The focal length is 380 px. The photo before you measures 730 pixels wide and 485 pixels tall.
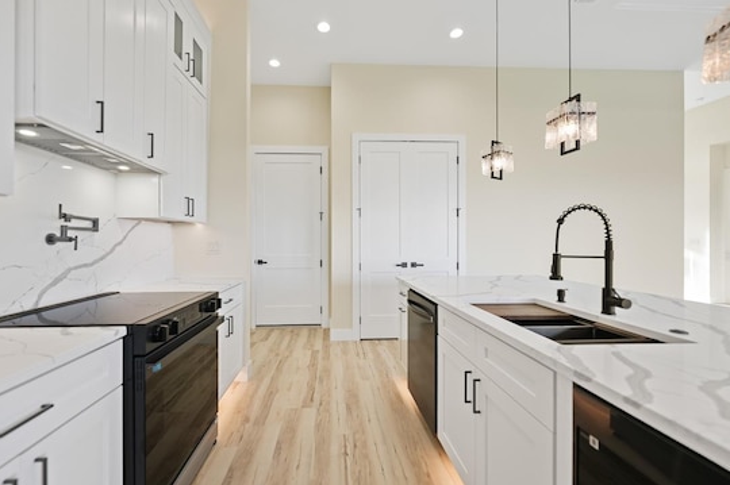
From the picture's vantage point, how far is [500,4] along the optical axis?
12.3 ft

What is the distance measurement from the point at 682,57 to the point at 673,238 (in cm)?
224

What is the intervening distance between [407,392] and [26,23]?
3.07 m

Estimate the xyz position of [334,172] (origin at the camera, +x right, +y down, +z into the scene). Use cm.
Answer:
(-40, -86, 465)

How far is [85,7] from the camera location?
4.96 ft

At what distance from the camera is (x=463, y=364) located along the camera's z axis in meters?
1.72

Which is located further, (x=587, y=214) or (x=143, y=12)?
(x=587, y=214)

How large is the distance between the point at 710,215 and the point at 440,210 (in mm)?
6199

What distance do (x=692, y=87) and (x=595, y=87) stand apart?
2327 millimetres

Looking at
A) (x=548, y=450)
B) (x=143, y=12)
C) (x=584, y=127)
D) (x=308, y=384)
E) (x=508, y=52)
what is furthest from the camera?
(x=508, y=52)

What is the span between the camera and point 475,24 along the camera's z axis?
13.3 ft

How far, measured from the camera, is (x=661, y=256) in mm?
5238

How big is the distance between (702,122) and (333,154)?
7.34 m

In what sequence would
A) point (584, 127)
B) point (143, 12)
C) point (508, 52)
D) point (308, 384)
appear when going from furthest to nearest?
point (508, 52) > point (308, 384) > point (584, 127) > point (143, 12)

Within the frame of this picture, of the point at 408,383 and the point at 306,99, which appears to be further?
the point at 306,99

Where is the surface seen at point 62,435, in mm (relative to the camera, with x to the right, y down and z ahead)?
(-847, 540, 975)

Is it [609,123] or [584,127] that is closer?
[584,127]

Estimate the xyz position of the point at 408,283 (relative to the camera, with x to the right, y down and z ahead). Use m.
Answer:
(0.31, 0.30, 2.80)

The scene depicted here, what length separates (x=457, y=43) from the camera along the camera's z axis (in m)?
4.37

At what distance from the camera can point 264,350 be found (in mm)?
4139

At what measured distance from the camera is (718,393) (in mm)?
795

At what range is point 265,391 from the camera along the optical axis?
9.90 ft

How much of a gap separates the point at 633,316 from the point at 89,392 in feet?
6.56
